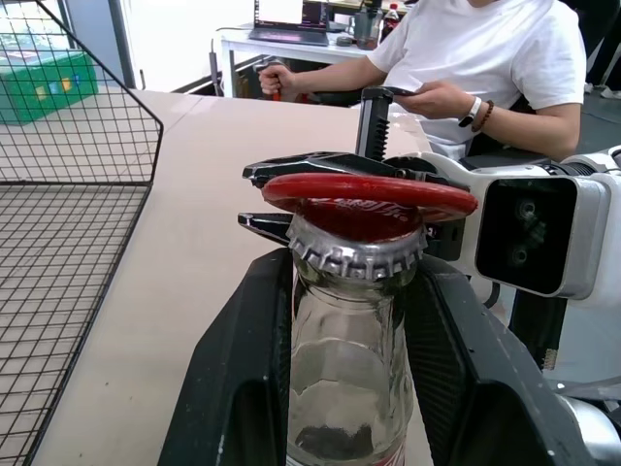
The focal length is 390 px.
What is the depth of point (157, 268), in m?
0.31
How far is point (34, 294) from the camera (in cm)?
27.8
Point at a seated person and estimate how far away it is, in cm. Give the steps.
Pixel: (484, 68)
Opposite edges: (259, 80), (584, 80)
Size in pixels = 584 - 259 = 325 px
Physical size ≈ 71.9 cm
Depth = focal length × physical size / size in pixels = 390 × 71.9 / 325 = 86.3 cm
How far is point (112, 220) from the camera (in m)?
0.36
